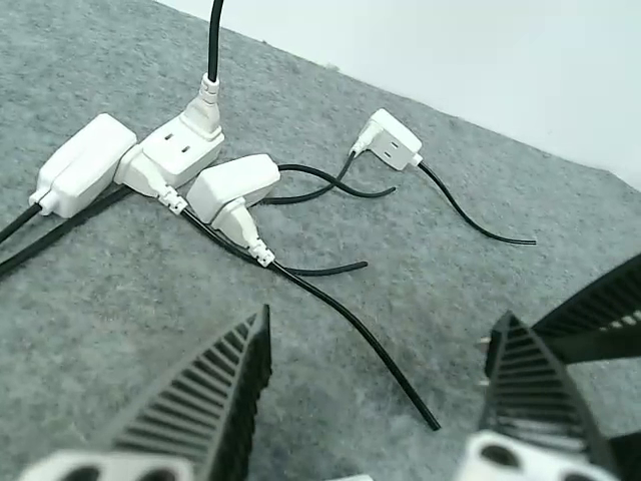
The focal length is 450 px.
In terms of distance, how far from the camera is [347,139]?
391mm

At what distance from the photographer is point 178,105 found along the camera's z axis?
1.029ft

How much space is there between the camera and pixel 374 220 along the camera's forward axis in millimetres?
336

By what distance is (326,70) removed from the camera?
45.4cm

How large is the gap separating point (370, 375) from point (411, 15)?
1.162 ft

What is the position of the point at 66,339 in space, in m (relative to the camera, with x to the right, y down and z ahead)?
(-0.104, 0.040, 0.187)

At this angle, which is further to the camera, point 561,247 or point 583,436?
point 561,247

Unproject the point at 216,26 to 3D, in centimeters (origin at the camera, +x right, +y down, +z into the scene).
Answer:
(-5.1, -10.8, 22.7)

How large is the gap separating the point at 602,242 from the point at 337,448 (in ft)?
1.459

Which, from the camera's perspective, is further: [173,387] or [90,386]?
[90,386]

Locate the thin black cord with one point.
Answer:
(346, 313)

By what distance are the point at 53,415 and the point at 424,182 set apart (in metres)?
0.329

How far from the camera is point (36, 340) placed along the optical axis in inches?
7.15

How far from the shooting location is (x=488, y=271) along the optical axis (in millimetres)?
366

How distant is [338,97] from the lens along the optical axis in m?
0.432

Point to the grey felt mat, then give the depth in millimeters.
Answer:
(121, 302), 207 millimeters

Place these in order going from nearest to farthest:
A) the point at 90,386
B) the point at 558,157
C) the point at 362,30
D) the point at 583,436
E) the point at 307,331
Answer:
the point at 583,436, the point at 90,386, the point at 307,331, the point at 362,30, the point at 558,157

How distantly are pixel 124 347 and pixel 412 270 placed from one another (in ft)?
0.650

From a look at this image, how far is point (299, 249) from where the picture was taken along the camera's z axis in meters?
0.282

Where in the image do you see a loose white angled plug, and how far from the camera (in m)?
(391, 140), 0.381 m
